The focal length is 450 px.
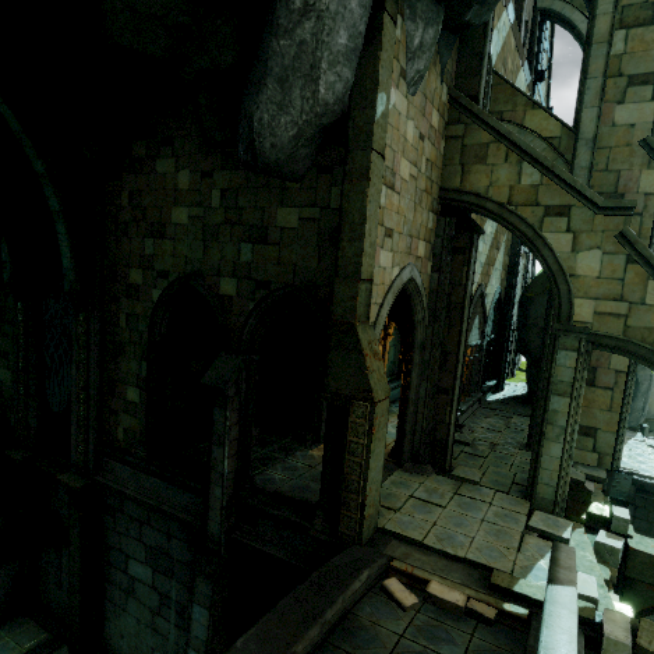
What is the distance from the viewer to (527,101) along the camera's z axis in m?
14.5

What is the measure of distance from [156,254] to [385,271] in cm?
607

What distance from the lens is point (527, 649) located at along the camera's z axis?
6.16 meters

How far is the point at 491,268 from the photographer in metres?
19.2

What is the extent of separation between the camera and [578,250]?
10.2m

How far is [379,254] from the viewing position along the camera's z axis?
9172mm

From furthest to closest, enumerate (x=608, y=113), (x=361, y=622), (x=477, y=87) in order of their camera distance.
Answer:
(x=608, y=113) > (x=477, y=87) > (x=361, y=622)

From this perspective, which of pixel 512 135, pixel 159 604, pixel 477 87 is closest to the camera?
pixel 512 135

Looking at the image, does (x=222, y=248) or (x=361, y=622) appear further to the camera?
(x=222, y=248)

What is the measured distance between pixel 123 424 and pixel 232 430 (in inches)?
169

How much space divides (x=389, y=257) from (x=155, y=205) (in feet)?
20.5

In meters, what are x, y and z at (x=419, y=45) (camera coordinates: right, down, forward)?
(1.87, -5.67, 9.08)

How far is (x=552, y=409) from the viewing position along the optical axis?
10577 mm

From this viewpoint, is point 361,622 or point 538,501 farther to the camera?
point 538,501

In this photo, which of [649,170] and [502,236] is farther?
[502,236]

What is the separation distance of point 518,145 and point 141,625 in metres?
16.5

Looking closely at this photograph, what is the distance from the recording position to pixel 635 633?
6.90 meters

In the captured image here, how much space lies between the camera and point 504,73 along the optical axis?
16480mm

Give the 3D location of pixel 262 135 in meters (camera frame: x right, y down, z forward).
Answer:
(-1.21, -3.66, 8.77)

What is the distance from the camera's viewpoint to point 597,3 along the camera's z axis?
523 inches

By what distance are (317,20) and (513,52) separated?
524 inches

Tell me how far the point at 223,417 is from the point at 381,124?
7088mm

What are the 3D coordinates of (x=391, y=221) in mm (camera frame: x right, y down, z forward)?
(1372, -2229, 9438)
